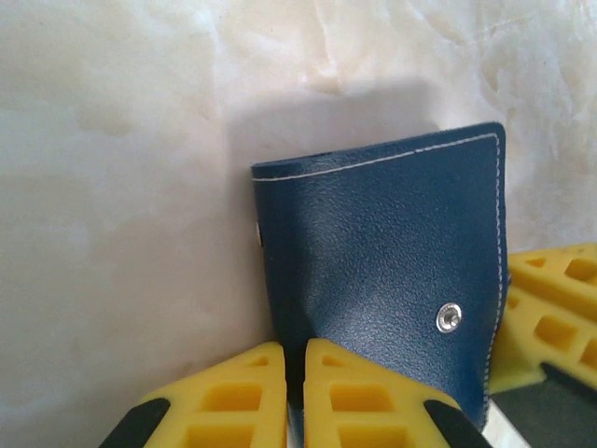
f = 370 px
Prompt: Aligning with the small snap at (449, 319). Lateral correction? Vertical correction?
Response: Right 4.5 cm and up 0.1 cm

Prompt: How far are the pincers' tips from the wallet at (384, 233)?
Response: 4.0 cm

Prompt: From the fingertips, how far forward (along the gripper axis) is the small snap at (449, 319)?
Response: 1.4 cm

